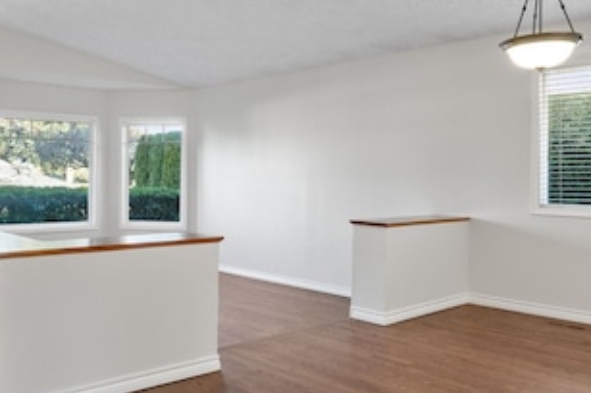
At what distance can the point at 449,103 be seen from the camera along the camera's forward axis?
5.75m

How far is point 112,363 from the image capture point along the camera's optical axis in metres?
3.13

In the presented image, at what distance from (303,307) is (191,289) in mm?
2246

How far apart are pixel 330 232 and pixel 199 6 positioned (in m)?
2.79

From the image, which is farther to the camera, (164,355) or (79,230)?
(79,230)

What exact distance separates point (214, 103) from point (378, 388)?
5175 millimetres

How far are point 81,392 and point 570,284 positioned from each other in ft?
13.3

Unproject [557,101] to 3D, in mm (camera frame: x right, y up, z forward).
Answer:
(2235, 831, 5290)

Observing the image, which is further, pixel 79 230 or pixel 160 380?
pixel 79 230

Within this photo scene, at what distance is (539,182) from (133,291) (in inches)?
148

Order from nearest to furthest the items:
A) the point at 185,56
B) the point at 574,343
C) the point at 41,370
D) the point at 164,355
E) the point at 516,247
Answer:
the point at 41,370 < the point at 164,355 < the point at 574,343 < the point at 516,247 < the point at 185,56

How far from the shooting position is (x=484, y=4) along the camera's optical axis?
4830mm

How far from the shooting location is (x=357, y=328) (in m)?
4.79

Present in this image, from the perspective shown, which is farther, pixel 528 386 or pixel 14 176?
pixel 14 176

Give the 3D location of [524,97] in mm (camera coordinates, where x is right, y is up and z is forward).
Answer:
(1984, 877, 5341)

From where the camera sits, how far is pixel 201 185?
26.2ft

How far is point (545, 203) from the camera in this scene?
17.6ft

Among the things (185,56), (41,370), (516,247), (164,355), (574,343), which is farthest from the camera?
(185,56)

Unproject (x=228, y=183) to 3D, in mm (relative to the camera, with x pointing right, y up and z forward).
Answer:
(-916, 170, 7655)

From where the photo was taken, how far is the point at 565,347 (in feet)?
14.4

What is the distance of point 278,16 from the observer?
5.38 m

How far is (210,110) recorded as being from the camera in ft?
25.6

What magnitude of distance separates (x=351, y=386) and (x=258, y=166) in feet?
13.7
